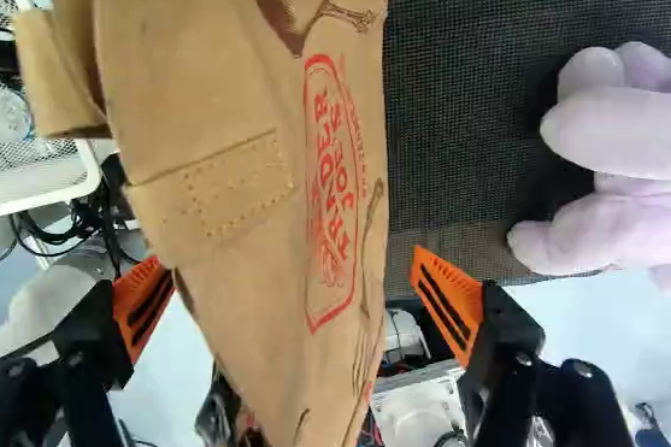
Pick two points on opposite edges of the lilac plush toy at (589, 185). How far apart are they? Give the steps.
True span ≈ 25.4 cm
Edge pixels: (589, 48), (589, 270)
Apparent span = 270 − 48 = 222 px
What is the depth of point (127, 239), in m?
0.542
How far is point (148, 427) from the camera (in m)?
1.442
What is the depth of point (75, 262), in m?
0.481
